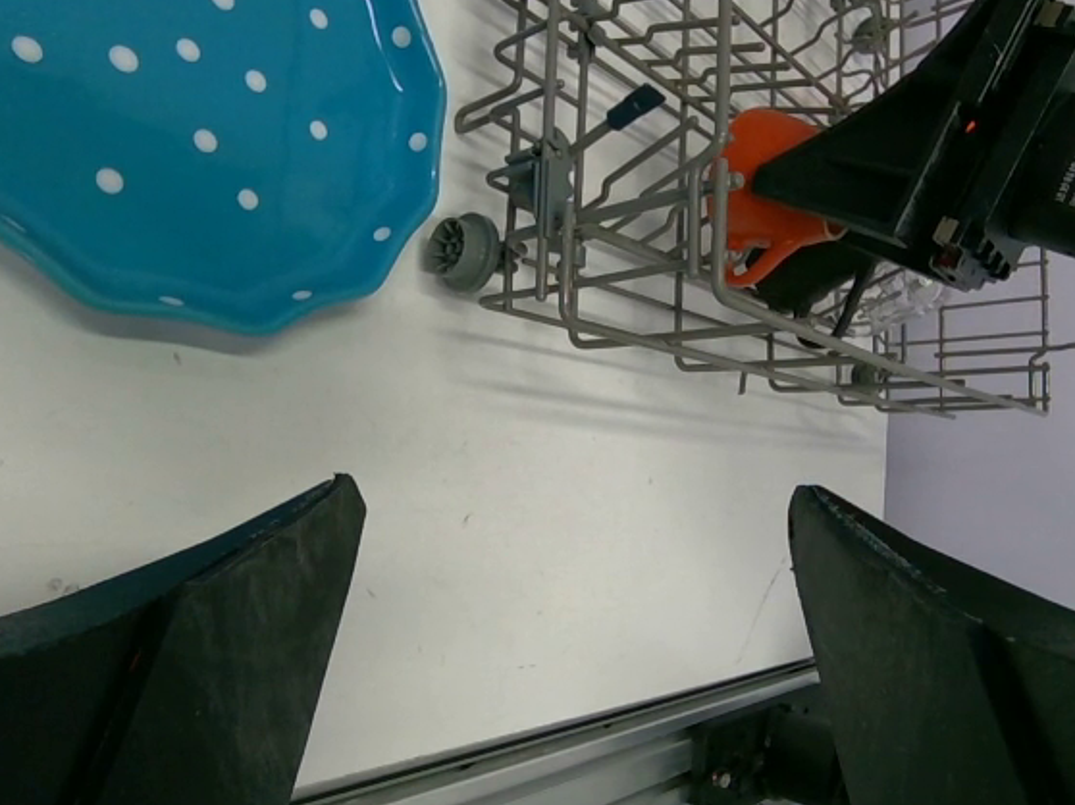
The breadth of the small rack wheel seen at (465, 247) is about 1.3 in.
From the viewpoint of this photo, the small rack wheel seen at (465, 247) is 12.7 in away.
